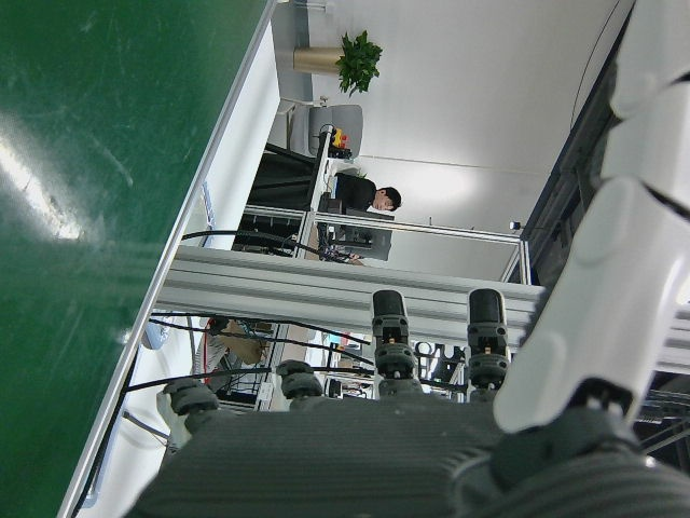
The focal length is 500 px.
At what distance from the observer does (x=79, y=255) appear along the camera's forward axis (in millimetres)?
236

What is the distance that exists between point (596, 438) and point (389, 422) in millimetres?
37

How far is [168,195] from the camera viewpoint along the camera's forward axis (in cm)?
32.7

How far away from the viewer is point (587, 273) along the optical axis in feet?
0.26

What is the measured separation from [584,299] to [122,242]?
0.26 metres

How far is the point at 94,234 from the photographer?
0.25 meters

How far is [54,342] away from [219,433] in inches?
6.75

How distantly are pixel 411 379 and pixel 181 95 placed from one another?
0.791 ft

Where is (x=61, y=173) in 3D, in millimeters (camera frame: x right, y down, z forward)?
(-124, -39, 217)

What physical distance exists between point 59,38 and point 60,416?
0.17 meters

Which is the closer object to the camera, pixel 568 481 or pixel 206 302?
pixel 568 481

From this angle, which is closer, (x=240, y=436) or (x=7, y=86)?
(x=240, y=436)

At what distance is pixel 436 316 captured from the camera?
0.47 m

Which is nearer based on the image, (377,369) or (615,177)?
(615,177)

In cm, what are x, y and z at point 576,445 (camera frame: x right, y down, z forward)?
(3.2, 2.6, 7.0)

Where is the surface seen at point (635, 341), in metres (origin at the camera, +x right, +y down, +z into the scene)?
(0.042, 0.012, 0.073)

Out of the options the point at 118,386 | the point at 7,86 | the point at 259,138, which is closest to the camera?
the point at 7,86

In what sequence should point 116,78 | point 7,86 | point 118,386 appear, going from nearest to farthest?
point 7,86
point 116,78
point 118,386

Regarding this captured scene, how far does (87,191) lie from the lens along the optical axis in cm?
23.8

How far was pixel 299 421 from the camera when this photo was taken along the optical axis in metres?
0.10

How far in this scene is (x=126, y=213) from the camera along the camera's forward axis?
0.28 m

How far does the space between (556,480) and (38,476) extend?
0.24m

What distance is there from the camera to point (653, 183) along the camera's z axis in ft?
0.26
